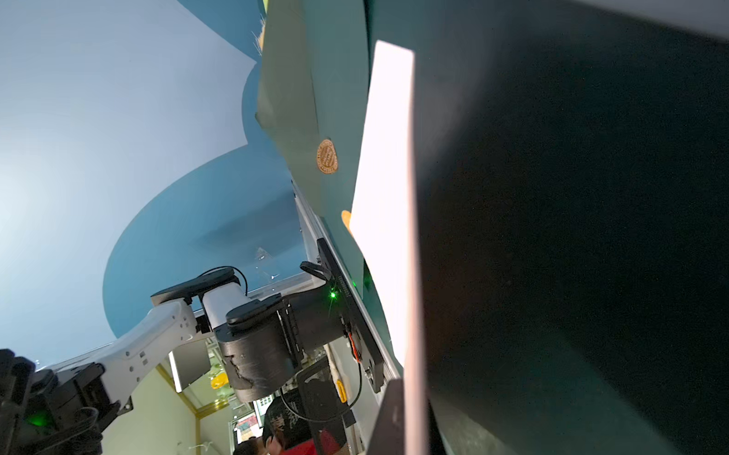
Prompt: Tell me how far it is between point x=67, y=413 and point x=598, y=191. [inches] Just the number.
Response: 18.3

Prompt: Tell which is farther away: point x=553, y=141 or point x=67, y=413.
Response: point x=67, y=413

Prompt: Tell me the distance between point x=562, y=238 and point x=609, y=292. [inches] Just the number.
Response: 0.6

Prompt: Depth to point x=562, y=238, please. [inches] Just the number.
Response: 3.1

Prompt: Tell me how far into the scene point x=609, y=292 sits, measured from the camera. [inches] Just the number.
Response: 2.7

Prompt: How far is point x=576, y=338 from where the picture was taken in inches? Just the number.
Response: 3.2

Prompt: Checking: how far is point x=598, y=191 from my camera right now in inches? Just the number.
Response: 2.6

